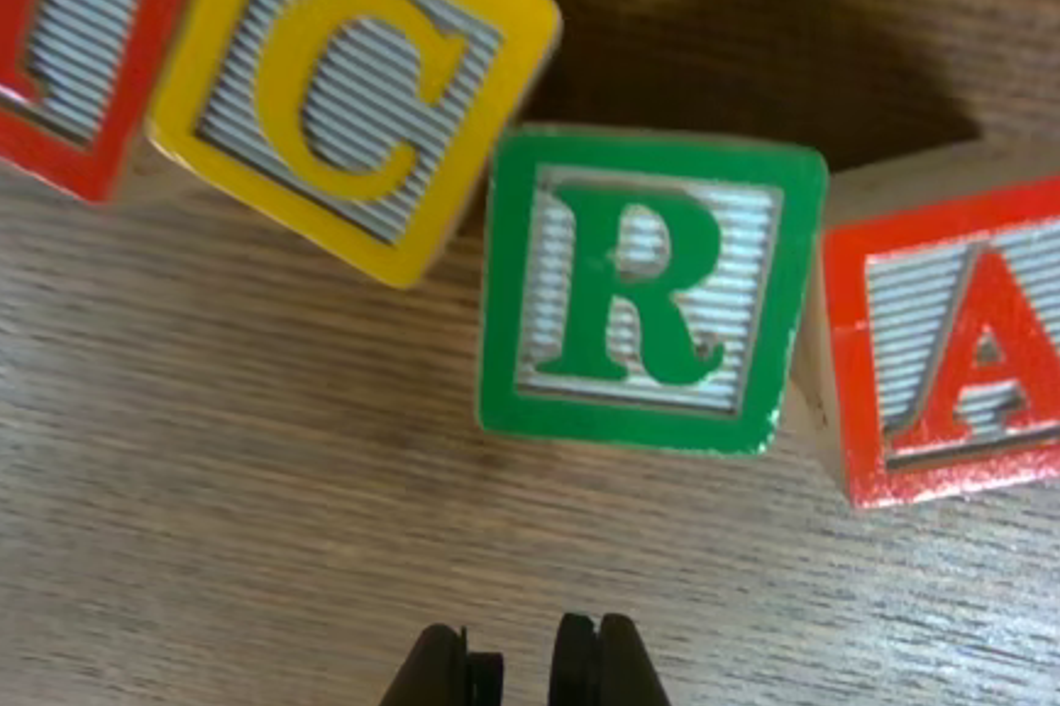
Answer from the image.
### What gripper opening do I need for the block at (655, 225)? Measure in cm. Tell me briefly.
Approximately 3.0 centimeters.

